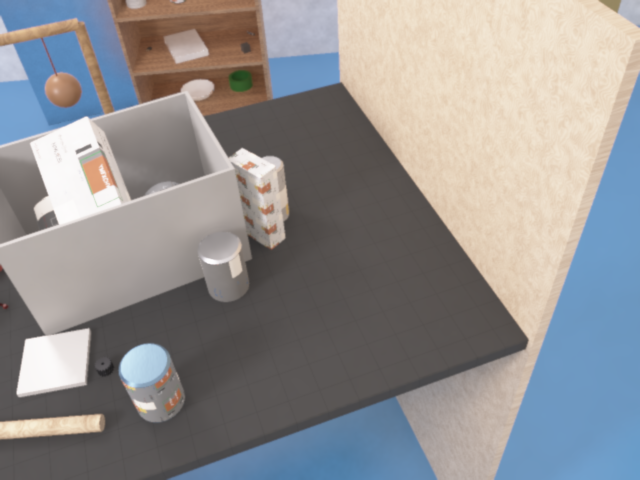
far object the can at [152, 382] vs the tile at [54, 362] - The tile
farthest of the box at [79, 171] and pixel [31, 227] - Pixel [31, 227]
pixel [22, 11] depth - 269 centimeters
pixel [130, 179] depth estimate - 126 centimeters
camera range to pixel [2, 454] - 94 centimeters
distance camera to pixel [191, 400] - 99 centimeters
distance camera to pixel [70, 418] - 95 centimeters
